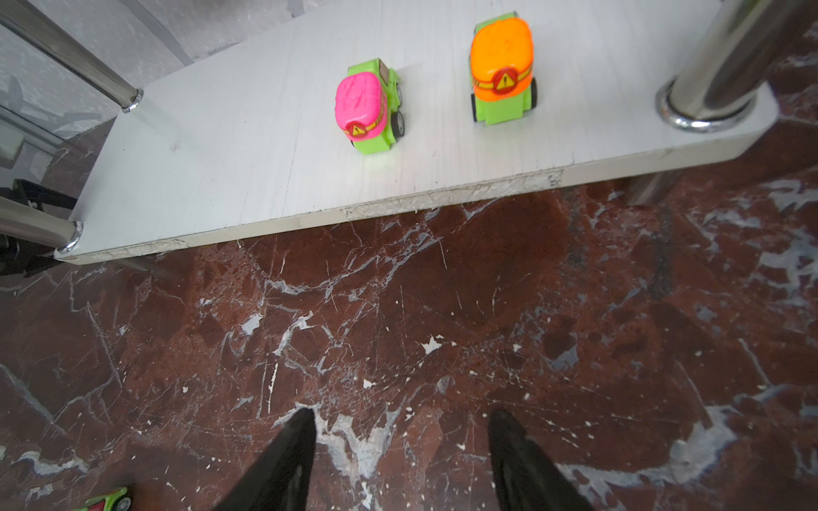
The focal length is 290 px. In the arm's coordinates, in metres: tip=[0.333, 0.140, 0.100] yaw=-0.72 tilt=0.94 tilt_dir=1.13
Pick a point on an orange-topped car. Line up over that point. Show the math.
Orange-topped car: at (501, 57)
Where the gripper would land: (450, 408)
Error right in the picture ~ 0.053 m
Error up in the picture ~ 0.126 m
Picture right, in the arm's axes = (cos(yaw), sin(yaw)) = (cos(-0.72), sin(-0.72)) = (0.752, -0.659)
Picture up, in the arm's axes = (-sin(yaw), cos(yaw)) = (0.659, 0.752)
Move = error right * picture right + error up * picture up = 0.053 * (0.752, -0.659) + 0.126 * (0.659, 0.752) = (0.123, 0.060) m
New position = tip + move = (0.333, 0.140) + (0.123, 0.060) = (0.456, 0.200) m
Length of the move = sqrt(0.123**2 + 0.060**2) = 0.137 m
Lined up already (within 0.02 m)? 0.137 >= 0.02, so no
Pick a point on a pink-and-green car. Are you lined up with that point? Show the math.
Pink-and-green car: at (367, 96)
Where the gripper would land: (450, 408)
Error right in the picture ~ -0.009 m
Error up in the picture ~ 0.135 m
Picture right, in the arm's axes = (cos(yaw), sin(yaw)) = (cos(-0.72), sin(-0.72)) = (0.752, -0.659)
Picture up, in the arm's axes = (-sin(yaw), cos(yaw)) = (0.659, 0.752)
Move = error right * picture right + error up * picture up = -0.009 * (0.752, -0.659) + 0.135 * (0.659, 0.752) = (0.082, 0.107) m
New position = tip + move = (0.333, 0.140) + (0.082, 0.107) = (0.415, 0.247) m
Length of the move = sqrt(0.082**2 + 0.107**2) = 0.135 m
Lined up (within 0.02 m)? 0.135 >= 0.02, so no
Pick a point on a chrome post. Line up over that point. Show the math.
Chrome post: at (64, 45)
Where the gripper would land: (450, 408)
Error right in the picture ~ -0.310 m
Error up in the picture ~ 0.291 m
Picture right, in the arm's axes = (cos(yaw), sin(yaw)) = (cos(-0.72), sin(-0.72)) = (0.752, -0.659)
Picture up, in the arm's axes = (-sin(yaw), cos(yaw)) = (0.659, 0.752)
Move = error right * picture right + error up * picture up = -0.310 * (0.752, -0.659) + 0.291 * (0.659, 0.752) = (-0.041, 0.423) m
New position = tip + move = (0.333, 0.140) + (-0.041, 0.423) = (0.292, 0.563) m
Length of the move = sqrt((-0.041)**2 + 0.423**2) = 0.425 m
Lined up already (within 0.02 m)? 0.425 >= 0.02, so no
